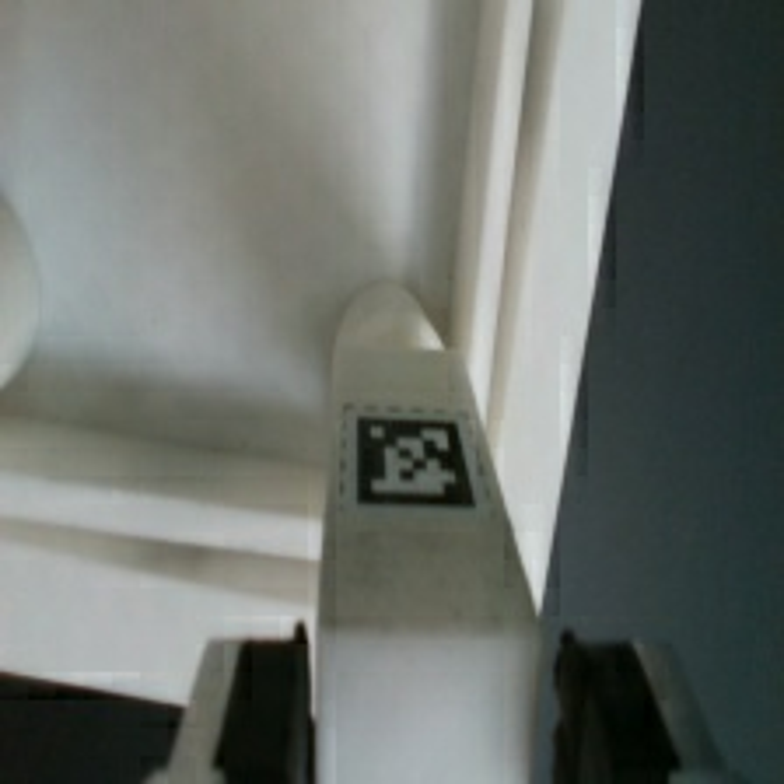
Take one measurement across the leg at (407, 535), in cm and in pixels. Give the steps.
Actual size ≈ 2.9 cm
Endpoints: (327, 535), (509, 535)
Size in pixels = 509 − 327 = 182 px
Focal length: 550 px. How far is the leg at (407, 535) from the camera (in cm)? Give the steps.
Depth = focal length × actual size / size in pixels = 550 × 2.9 / 182 = 8.8 cm
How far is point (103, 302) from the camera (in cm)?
15.8
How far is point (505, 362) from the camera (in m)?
0.152
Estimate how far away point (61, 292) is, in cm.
15.5
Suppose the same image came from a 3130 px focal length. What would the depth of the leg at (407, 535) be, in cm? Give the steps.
Depth = focal length × actual size / size in pixels = 3130 × 2.9 / 182 = 49.9 cm
